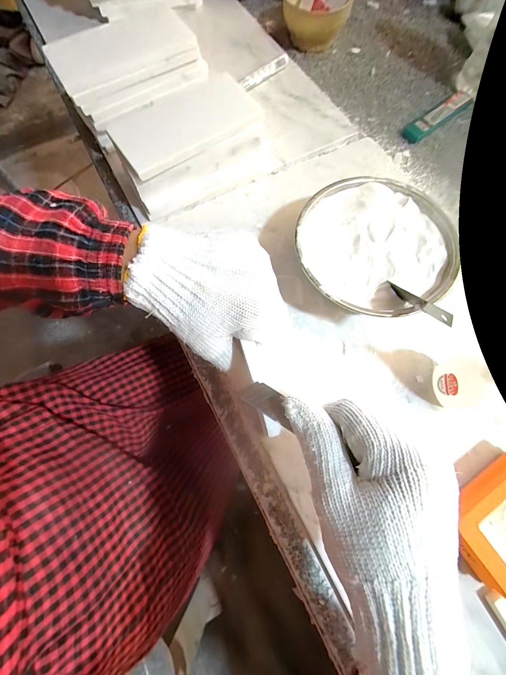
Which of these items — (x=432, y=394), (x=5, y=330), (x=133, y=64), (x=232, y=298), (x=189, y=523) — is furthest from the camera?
(x=5, y=330)

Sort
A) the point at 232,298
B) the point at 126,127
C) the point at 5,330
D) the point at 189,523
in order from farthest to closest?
the point at 5,330 → the point at 189,523 → the point at 126,127 → the point at 232,298

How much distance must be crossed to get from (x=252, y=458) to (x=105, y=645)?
21.0cm

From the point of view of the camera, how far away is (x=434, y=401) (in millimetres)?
274

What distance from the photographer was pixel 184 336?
208 millimetres

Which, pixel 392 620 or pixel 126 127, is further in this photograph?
pixel 126 127

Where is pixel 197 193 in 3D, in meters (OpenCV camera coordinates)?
(-0.065, -0.169, 0.340)

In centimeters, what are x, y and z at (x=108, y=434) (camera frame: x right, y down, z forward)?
(-19.5, 13.1, 39.2)

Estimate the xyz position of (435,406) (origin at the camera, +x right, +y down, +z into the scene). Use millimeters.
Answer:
(171, 65, 272)

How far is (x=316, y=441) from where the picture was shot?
170 millimetres

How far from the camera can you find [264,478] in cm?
26.1

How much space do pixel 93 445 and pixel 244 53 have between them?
1.972 ft

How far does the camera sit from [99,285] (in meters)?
0.19

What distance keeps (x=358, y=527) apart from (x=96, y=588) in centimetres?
25.8

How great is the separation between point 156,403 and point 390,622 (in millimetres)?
366

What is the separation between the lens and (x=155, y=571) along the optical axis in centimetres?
33.0

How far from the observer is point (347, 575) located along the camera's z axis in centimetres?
14.2

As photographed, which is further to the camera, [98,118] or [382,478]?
[98,118]

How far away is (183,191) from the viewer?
0.33 meters

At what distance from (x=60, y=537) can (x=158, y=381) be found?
21.6 cm

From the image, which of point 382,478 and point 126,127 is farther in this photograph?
point 126,127

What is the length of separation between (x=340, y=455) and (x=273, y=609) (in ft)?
3.29

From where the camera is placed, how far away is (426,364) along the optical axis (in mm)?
284
